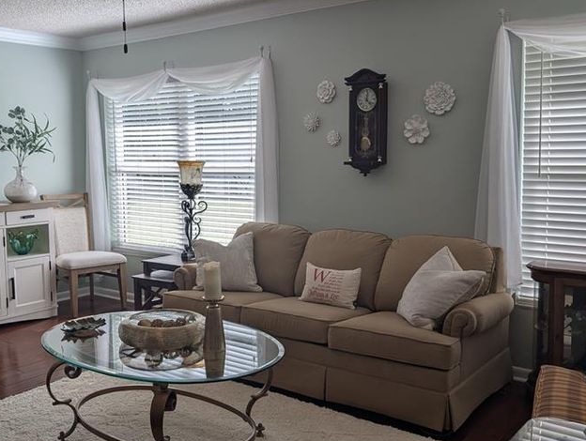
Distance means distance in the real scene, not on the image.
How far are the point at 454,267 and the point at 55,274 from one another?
3738 mm

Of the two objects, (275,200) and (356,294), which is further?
(275,200)

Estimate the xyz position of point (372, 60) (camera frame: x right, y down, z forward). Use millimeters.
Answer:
(560, -1136, 4520)

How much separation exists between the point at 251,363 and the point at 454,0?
2729 millimetres

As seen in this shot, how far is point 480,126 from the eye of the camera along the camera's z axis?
409 cm

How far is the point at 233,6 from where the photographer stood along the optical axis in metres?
5.04

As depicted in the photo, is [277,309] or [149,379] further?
[277,309]

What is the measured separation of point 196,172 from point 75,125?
6.90ft

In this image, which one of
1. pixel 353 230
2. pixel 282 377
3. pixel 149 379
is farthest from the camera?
pixel 353 230

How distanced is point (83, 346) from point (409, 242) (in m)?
2.12

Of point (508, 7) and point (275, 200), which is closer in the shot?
point (508, 7)

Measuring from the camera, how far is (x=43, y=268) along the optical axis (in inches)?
222

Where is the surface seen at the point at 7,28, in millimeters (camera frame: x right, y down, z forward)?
(-2599, -1745, 5618)

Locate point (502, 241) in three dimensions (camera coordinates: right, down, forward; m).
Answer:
(1.28, 0.13, 3.94)

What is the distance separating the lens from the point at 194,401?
370cm

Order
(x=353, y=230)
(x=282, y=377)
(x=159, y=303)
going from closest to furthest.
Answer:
(x=282, y=377) < (x=353, y=230) < (x=159, y=303)

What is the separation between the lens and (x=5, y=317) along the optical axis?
5369mm

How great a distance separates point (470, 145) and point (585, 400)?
6.29ft

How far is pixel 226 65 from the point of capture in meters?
5.26

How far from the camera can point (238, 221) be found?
5.44 metres

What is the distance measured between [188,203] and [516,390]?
2.94 metres

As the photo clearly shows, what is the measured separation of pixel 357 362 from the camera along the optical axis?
3.54 metres

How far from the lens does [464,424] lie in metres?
3.48
